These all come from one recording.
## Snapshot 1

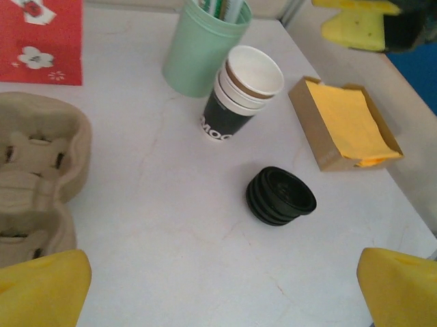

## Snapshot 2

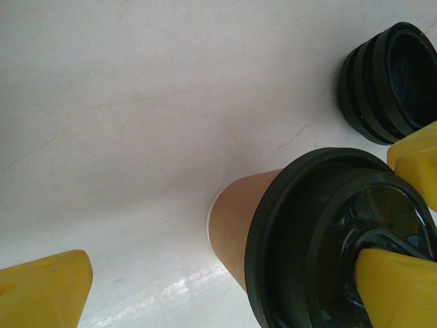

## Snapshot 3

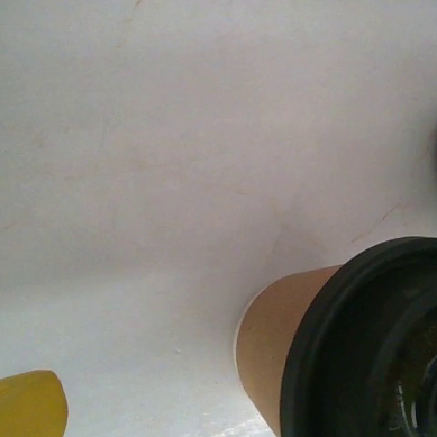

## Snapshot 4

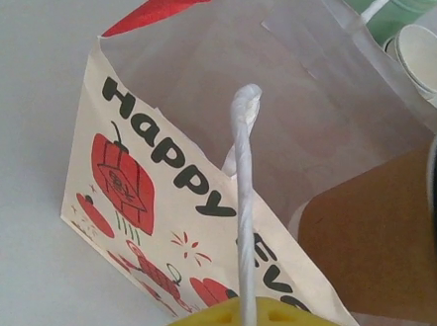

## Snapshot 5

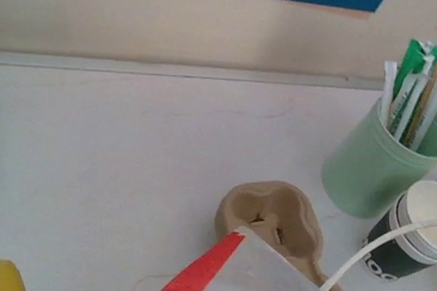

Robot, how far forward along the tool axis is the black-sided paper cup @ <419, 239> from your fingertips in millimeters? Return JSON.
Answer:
{"result_mm": 315}
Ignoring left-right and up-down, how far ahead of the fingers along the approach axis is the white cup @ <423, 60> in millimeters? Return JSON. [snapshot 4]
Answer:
{"result_mm": 373}
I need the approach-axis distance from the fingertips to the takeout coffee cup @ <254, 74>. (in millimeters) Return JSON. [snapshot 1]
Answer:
{"result_mm": 318}
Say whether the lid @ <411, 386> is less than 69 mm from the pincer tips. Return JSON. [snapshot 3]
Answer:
{"result": true}
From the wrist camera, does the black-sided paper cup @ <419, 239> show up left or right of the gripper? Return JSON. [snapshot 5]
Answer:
{"result": "right"}
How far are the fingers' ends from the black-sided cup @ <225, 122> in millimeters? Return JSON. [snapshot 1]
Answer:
{"result_mm": 338}
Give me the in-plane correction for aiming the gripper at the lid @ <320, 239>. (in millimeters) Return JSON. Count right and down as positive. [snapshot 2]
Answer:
{"right_mm": 31, "down_mm": -13}
